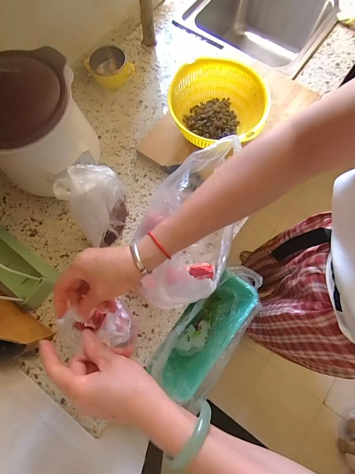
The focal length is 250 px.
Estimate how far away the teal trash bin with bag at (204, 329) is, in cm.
60.3
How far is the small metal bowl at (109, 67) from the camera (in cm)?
64.1
